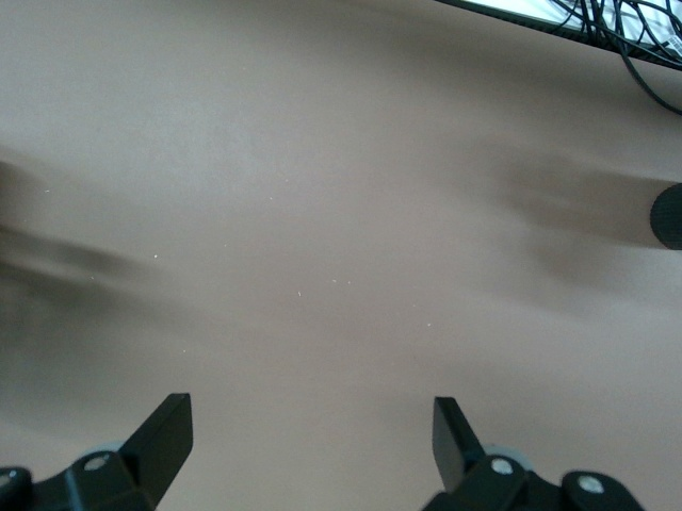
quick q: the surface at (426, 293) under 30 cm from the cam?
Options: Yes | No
No
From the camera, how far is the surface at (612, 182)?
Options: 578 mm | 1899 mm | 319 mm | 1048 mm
578 mm
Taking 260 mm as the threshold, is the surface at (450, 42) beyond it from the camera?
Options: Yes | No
Yes
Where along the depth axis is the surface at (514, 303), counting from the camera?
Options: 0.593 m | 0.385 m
0.593 m
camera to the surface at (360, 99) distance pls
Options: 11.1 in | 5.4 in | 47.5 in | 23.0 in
23.0 in
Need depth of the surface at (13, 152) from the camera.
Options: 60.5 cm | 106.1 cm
60.5 cm
